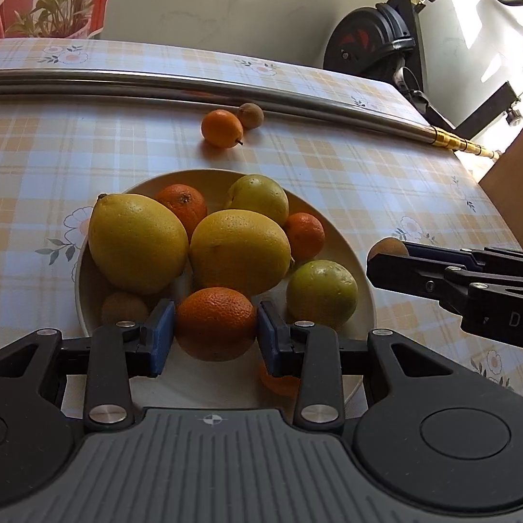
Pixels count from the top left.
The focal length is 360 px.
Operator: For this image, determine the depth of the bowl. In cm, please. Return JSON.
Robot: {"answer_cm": 18.9}
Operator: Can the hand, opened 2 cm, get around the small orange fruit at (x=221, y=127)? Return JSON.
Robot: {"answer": false}
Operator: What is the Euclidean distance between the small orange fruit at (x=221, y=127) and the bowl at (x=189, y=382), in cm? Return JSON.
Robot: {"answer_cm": 22.1}
